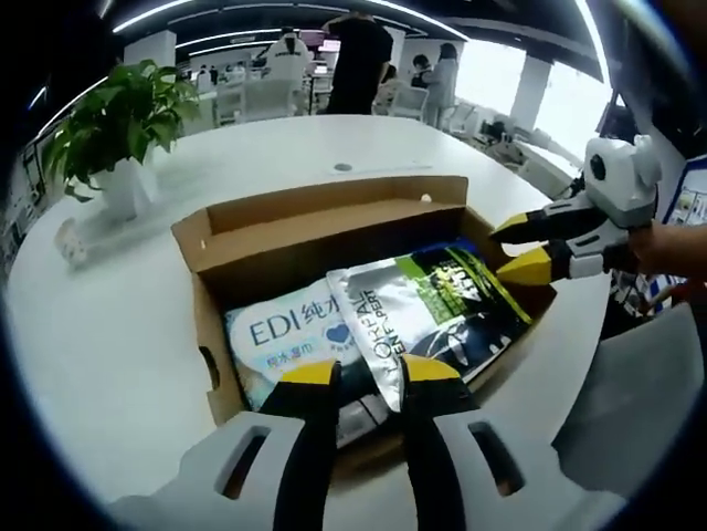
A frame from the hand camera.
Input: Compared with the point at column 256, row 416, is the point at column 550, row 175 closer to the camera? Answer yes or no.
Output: no
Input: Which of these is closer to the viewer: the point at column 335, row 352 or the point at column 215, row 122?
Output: the point at column 335, row 352
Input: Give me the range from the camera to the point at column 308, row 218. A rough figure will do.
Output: ~0.31 m
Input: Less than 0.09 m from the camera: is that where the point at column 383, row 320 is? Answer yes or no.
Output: no
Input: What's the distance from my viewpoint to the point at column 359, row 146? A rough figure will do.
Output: ~0.61 m
